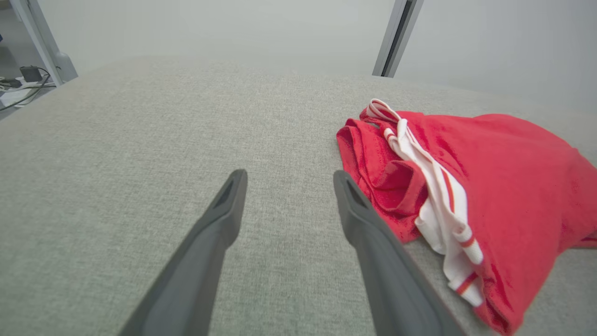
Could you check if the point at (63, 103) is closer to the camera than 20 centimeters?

no

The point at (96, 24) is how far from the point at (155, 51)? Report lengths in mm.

about 176 millimeters

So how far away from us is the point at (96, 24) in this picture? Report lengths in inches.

about 25.2 inches

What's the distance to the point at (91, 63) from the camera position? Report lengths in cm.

about 72.6 centimeters

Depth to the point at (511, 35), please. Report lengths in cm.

about 60.8 centimeters

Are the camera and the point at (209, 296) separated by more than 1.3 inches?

yes

